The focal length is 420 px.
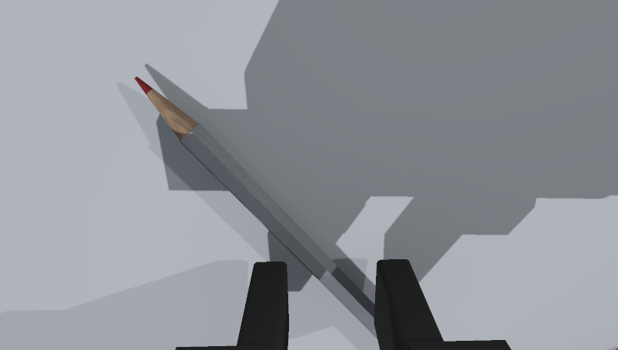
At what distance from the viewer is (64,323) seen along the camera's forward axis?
0.132m

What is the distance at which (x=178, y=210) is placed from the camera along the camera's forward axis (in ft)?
0.379

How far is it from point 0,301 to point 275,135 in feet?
0.334

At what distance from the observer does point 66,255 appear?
0.401 feet

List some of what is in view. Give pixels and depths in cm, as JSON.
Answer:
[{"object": "pencil", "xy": [262, 206], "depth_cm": 10.7}]

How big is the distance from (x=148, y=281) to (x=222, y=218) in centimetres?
3.2

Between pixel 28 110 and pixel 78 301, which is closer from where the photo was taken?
pixel 28 110

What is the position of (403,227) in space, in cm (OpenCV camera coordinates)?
(2.6, 1.5, 11.6)

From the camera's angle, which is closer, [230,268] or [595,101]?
[595,101]

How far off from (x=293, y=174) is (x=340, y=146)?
0.015m

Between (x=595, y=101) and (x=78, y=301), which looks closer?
(x=595, y=101)

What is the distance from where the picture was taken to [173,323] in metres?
0.132

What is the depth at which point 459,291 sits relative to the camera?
125 mm

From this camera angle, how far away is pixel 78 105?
104mm

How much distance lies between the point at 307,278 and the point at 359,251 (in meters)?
0.018

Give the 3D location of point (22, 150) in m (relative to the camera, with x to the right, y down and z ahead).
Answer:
(-0.074, -0.006, 0.109)

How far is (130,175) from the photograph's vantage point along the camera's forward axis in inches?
4.40

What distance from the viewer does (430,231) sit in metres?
0.117
